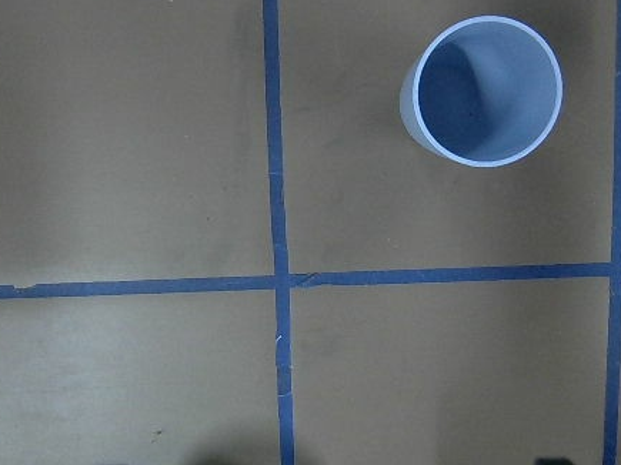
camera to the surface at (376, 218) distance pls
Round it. Depth: 46 centimetres.
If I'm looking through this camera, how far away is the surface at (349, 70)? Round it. 45 centimetres or so.
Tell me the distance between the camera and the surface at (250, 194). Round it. About 46 centimetres from the camera.
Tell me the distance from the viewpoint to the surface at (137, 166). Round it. Roughly 45 centimetres from the viewpoint.
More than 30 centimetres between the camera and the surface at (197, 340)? Yes
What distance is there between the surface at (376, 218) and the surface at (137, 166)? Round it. Around 17 centimetres, point to point.
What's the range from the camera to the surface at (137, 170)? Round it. Close to 45 centimetres.
